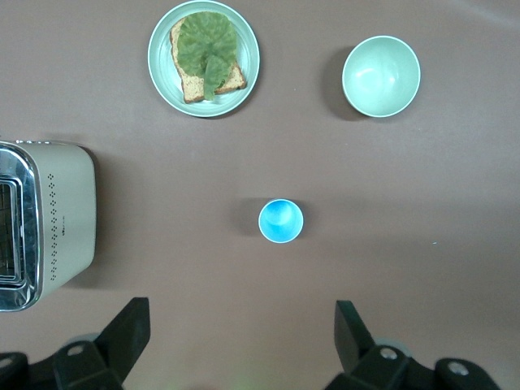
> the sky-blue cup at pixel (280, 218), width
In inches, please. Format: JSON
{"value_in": 3.3}
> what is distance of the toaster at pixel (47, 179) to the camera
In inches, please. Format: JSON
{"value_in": 18.1}
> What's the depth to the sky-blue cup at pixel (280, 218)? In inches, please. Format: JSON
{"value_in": 24.2}
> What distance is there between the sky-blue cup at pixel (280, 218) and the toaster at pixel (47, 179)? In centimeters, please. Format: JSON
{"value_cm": 39.1}
